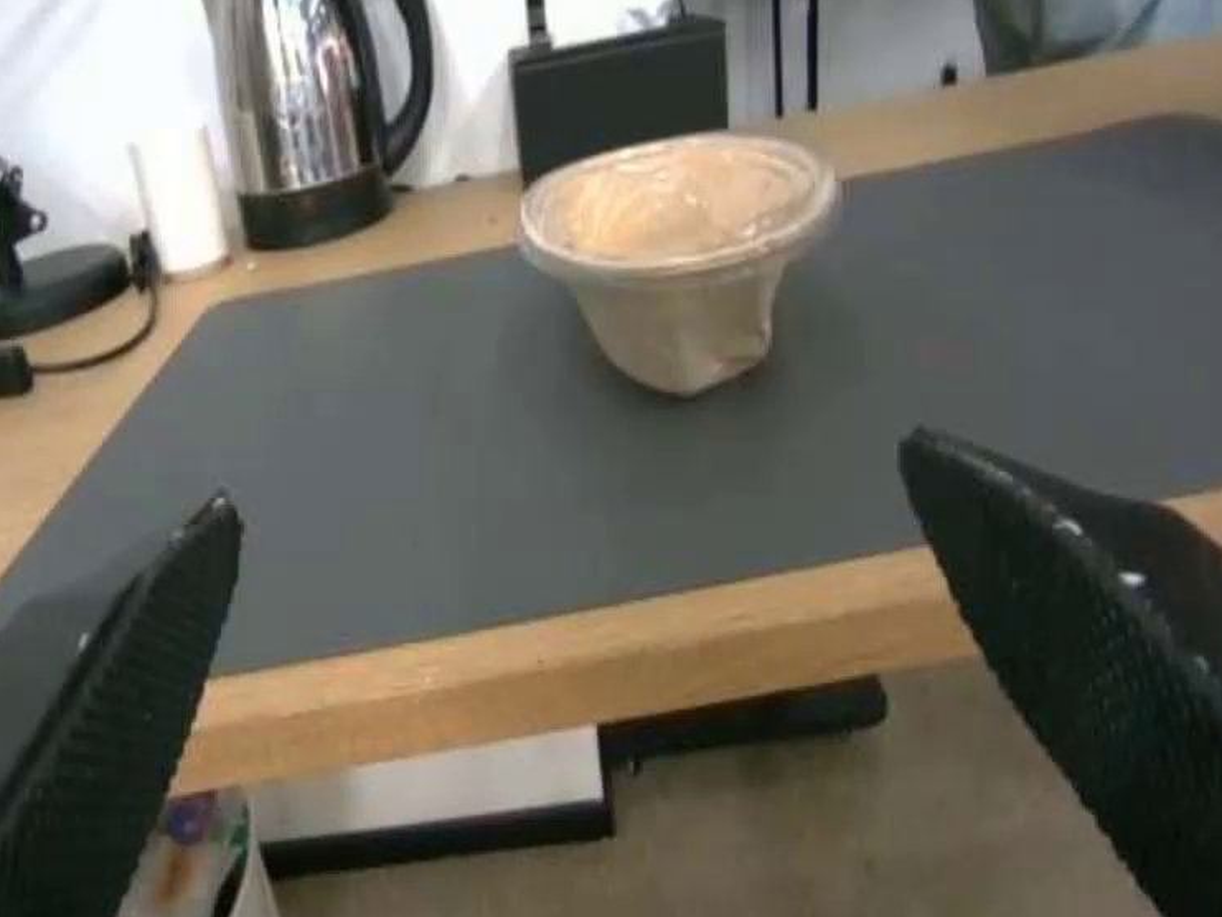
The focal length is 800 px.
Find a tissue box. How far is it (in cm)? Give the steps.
Pixel: (606, 94)
Edge pixels: (516, 116), (726, 78)
Span in pixels = √((726 - 516)² + (116 - 78)²) = 213 px
Physical span ≈ 20.2 cm
Depth = focal length × physical span / span in pixels = 800 × 20.2 / 213 = 75.9 cm
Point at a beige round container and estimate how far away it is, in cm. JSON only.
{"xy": [672, 205], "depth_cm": 46.0}
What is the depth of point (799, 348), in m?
0.407
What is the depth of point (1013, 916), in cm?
108.7
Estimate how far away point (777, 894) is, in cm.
115.9
